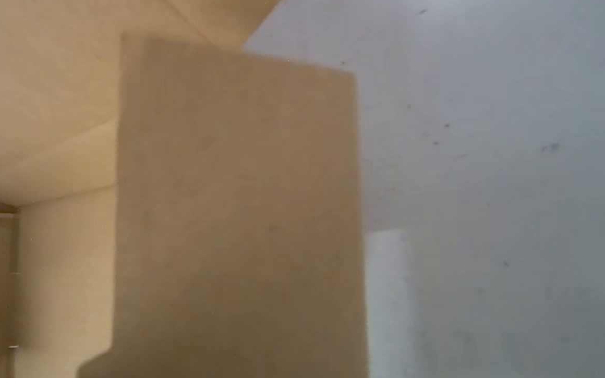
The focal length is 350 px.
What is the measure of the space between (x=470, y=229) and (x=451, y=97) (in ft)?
0.147

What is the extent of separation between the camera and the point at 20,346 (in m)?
0.231

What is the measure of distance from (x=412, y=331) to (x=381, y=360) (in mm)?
17

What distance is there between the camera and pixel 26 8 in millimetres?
80

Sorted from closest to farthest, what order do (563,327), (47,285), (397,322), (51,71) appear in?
(51,71) < (563,327) < (397,322) < (47,285)

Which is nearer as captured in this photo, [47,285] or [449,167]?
[449,167]

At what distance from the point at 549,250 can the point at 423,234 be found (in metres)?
0.035

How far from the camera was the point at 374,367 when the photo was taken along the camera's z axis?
147 millimetres

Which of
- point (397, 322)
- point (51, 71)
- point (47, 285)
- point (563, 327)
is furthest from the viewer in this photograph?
point (47, 285)

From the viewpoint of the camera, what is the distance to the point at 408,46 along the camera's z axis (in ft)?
0.502

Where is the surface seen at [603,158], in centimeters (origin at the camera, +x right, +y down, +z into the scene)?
(8.4, -0.8, 12.6)

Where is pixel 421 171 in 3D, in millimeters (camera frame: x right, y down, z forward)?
(42, -5, 147)

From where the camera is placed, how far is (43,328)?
0.722ft

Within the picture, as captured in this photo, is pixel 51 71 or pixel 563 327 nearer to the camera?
pixel 51 71

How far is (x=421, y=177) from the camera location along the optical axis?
0.147m

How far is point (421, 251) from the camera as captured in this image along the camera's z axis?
0.144 meters

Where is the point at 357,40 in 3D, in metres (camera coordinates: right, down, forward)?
(0.021, -0.058, 0.162)

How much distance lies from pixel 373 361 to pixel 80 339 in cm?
18.2

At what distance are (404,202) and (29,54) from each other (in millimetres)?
140

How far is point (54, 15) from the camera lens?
84 mm

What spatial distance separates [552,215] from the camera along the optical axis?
129mm

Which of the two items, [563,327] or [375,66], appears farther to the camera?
[375,66]

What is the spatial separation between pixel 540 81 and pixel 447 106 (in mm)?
25
